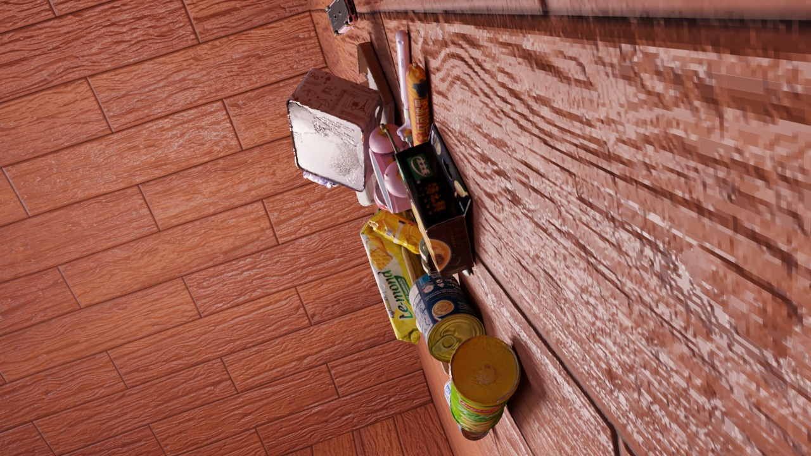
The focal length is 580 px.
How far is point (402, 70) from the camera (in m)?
0.66
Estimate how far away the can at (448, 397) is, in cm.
104.1
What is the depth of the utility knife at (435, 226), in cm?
72.8
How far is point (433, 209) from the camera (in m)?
0.61
